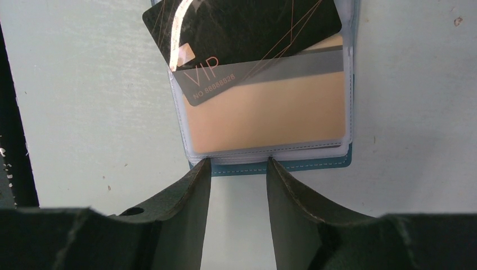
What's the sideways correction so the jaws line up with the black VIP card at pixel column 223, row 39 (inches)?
0.3 inches left
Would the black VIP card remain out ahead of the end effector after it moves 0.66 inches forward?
yes
